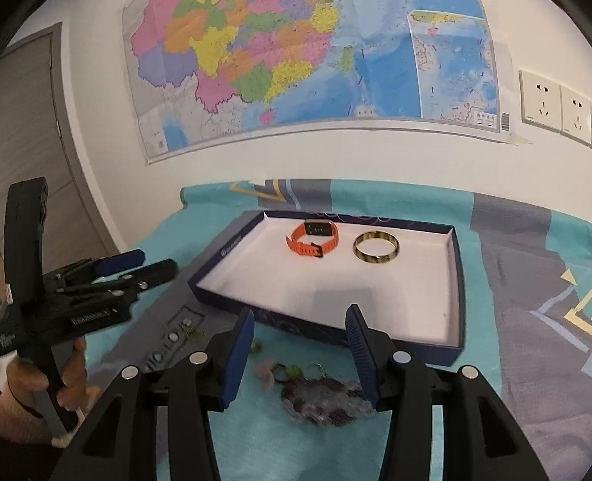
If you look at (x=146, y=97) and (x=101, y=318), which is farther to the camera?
(x=146, y=97)

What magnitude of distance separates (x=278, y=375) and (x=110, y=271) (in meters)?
0.191

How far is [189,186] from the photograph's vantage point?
0.600 meters

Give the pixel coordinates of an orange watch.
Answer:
[315, 236]

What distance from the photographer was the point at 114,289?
0.389 feet

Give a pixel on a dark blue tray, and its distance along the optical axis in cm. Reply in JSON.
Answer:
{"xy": [227, 265], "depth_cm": 31.9}

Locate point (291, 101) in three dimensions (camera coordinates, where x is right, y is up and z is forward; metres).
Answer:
(-0.009, 0.248, 0.374)

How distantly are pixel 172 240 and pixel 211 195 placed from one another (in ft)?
0.552

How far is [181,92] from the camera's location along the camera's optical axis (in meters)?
0.451

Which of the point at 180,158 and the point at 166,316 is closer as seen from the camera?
the point at 166,316

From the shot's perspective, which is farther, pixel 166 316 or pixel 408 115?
pixel 408 115

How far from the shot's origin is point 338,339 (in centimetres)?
18.7

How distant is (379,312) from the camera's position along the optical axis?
0.218 meters

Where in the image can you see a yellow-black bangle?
(376, 248)

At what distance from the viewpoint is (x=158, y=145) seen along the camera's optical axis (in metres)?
0.590

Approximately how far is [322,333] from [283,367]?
0.152ft

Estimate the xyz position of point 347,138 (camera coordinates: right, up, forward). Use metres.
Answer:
(0.086, 0.174, 0.371)

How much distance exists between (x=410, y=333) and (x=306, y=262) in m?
0.157

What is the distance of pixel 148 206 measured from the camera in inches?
31.40

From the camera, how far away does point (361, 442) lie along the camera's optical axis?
120mm

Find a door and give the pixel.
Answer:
(20, 140)
